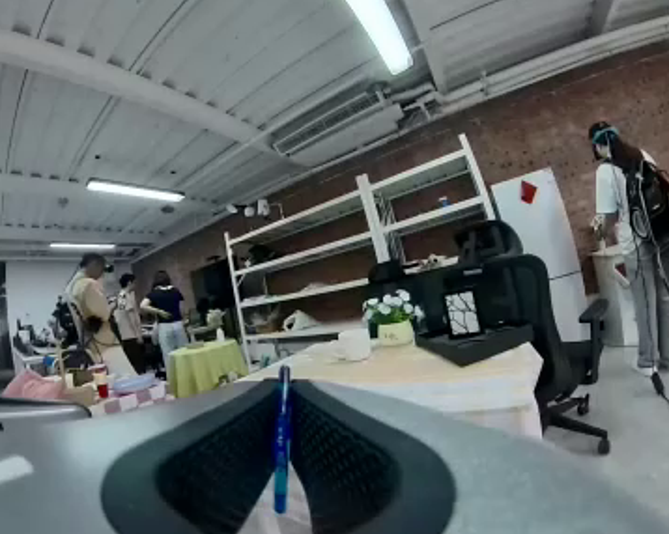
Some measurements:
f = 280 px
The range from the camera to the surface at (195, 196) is 13.5 feet.
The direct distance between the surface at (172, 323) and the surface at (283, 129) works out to 9.0 feet.
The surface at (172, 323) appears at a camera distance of 10.4 feet.
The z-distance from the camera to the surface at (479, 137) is 8.9 feet.
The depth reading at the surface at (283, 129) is 9.7 feet.
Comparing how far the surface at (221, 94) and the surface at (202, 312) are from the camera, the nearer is the surface at (221, 94).
